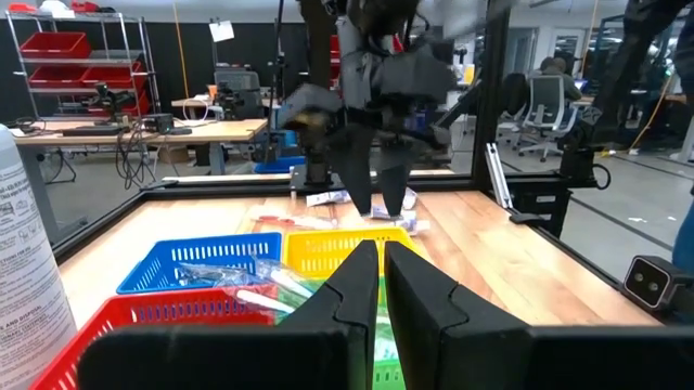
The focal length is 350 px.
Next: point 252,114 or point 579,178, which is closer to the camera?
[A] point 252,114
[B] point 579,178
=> [B] point 579,178
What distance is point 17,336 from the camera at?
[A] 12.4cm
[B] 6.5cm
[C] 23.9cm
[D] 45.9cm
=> [C] 23.9cm
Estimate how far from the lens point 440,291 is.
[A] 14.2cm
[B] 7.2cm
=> [B] 7.2cm
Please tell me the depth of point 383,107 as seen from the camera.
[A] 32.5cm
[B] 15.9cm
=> [A] 32.5cm
